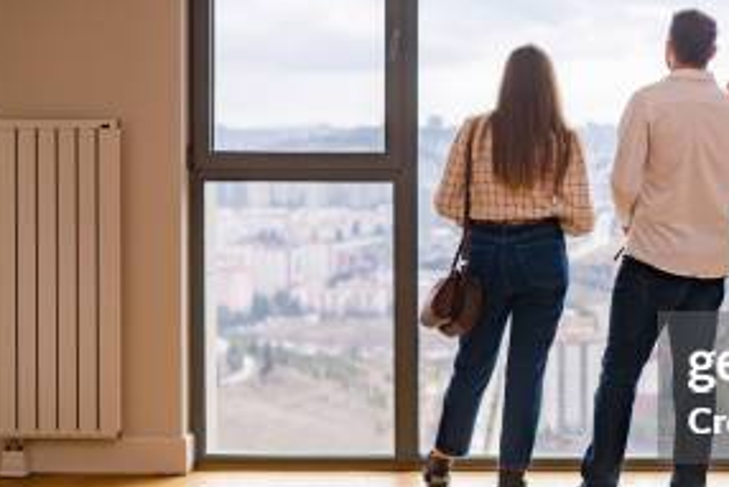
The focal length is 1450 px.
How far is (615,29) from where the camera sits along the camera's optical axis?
483cm

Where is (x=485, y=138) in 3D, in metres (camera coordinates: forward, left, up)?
(4.15, -0.35, 0.30)

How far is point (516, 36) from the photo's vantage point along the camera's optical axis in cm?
489

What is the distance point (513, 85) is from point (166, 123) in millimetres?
1322

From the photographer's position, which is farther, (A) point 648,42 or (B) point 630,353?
(A) point 648,42

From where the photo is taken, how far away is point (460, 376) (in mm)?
4323

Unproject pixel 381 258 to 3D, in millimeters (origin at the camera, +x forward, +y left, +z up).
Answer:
(4938, -58, -52)

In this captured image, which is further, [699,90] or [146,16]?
[146,16]

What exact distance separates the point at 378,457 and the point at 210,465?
571mm

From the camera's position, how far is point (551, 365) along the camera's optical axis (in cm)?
489

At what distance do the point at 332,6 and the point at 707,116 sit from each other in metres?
1.50

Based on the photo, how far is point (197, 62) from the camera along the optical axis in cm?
495

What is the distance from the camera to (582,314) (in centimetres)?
491

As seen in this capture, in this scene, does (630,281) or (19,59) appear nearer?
(630,281)

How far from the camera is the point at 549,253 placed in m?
4.16

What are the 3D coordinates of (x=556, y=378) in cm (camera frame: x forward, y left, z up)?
(490, -66, -46)

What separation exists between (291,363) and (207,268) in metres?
0.43

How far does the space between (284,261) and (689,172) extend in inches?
62.6

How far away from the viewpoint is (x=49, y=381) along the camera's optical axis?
195 inches

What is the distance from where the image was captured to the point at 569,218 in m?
4.12

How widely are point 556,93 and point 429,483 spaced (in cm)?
125
